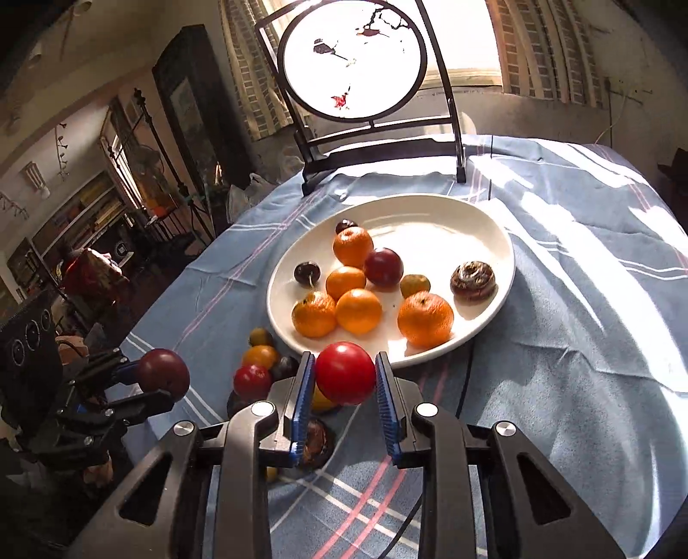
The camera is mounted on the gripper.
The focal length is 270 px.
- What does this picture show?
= A black gripper holds a round red fruit or vegetable over a table with a blue cloth, near a white plate of fruit and other small items.
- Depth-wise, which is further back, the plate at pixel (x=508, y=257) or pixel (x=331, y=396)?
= plate at pixel (x=508, y=257)
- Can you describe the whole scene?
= A table covered with a blue striped cloth holds a white plate of oranges and other small produce, with more produce lying beside it. A gripper in front holds a shiny red round item, and another gripper on the left holds a dark red one. Behind the table are a window with patterned curtains and a cluttered room, and sunlight falls across the cloth.
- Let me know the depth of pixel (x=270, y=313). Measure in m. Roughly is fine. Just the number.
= 0.25
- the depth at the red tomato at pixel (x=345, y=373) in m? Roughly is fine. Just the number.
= 0.12
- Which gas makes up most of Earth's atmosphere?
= Nitrogen
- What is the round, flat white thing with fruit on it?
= It is a plate.
